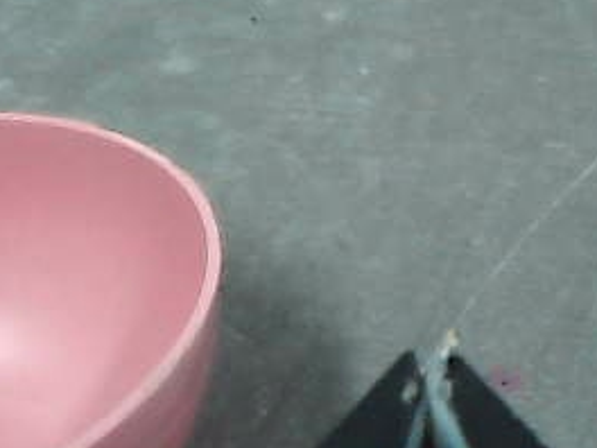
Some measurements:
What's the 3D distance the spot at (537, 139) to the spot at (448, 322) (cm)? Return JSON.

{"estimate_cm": 12.0}

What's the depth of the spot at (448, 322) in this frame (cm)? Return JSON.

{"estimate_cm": 32.1}

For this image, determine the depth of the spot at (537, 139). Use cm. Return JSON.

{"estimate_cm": 40.9}

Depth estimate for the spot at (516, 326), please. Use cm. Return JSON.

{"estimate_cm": 31.8}

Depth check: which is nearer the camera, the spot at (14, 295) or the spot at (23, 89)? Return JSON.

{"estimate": "spot at (14, 295)"}

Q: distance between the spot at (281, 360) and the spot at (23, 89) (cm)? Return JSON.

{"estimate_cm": 21.2}

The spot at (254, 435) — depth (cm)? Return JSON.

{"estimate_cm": 29.0}

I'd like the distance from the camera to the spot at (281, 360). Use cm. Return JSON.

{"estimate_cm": 31.3}

